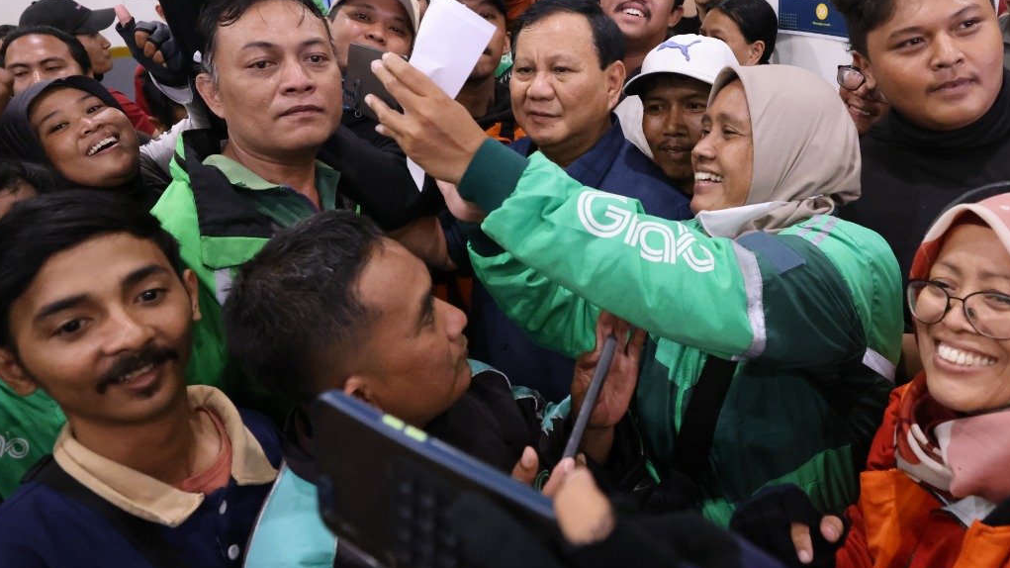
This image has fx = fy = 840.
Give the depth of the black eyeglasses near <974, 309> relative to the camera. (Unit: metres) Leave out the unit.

0.746

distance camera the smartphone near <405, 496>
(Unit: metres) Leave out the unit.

0.513

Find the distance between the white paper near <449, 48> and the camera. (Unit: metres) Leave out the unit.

0.927

